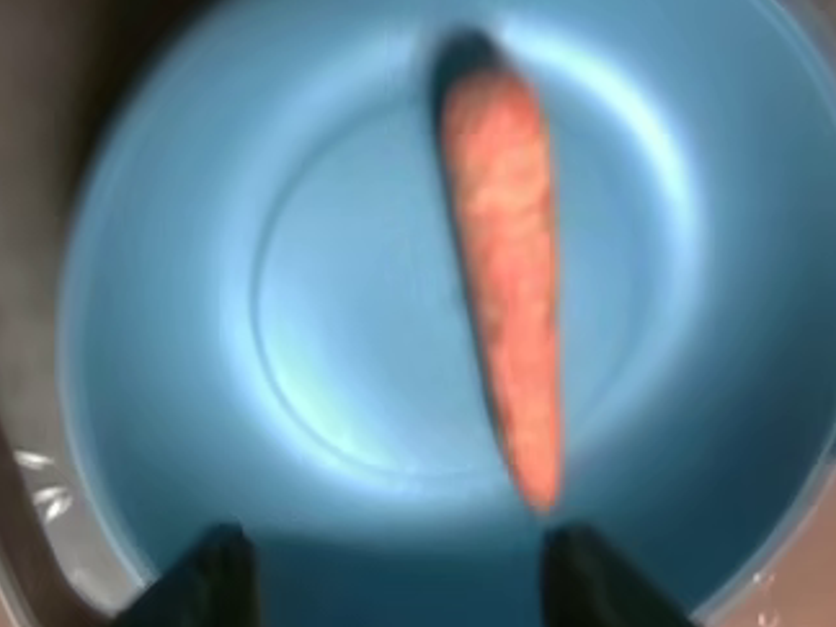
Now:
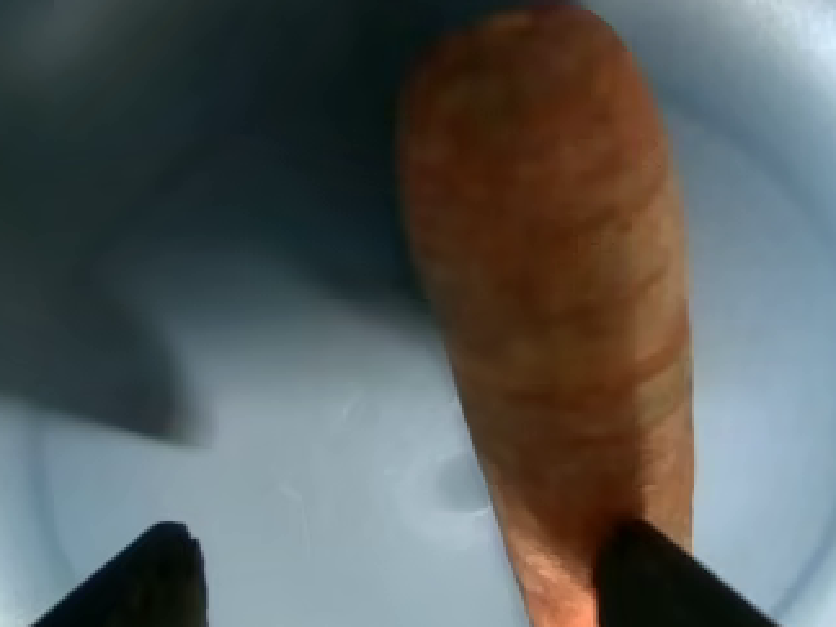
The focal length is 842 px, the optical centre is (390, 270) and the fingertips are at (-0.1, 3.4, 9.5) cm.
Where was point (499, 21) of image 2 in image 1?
[479, 72]
